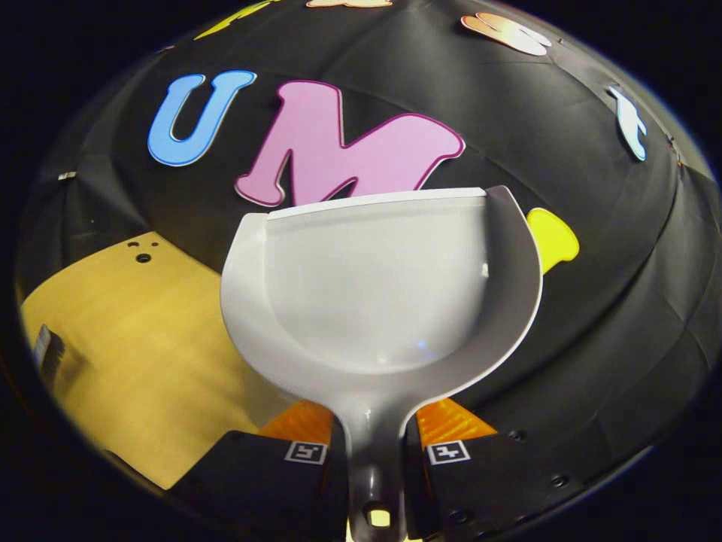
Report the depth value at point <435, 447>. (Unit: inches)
Depth: 2.4 inches.
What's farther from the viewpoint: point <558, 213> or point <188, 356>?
It would be point <188, 356>.
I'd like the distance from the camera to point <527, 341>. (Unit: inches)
Point <527, 341> sits about 17.5 inches away.
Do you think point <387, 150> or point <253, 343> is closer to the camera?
It's point <253, 343>.
